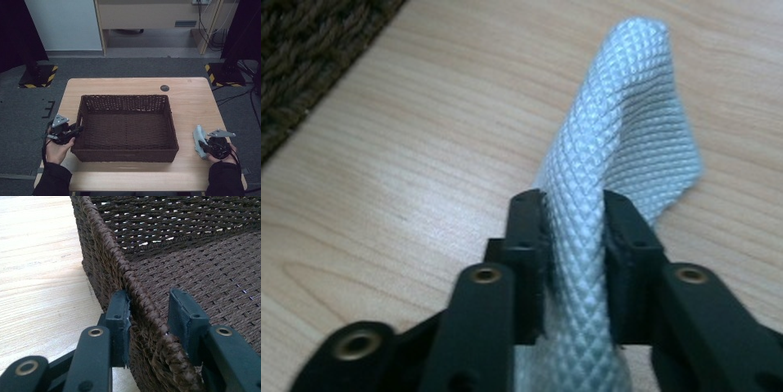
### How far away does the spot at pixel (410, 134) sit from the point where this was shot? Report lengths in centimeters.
15.9 cm

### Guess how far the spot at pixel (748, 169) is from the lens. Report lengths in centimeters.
15.0 cm

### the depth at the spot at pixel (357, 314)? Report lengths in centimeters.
12.8 cm

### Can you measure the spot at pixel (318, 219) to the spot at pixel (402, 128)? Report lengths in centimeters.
5.1 cm

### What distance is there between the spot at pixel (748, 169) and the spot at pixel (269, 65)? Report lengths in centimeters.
20.4 cm

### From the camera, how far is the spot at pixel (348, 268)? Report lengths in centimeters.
13.5 cm

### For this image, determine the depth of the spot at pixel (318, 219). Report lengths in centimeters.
14.3 cm

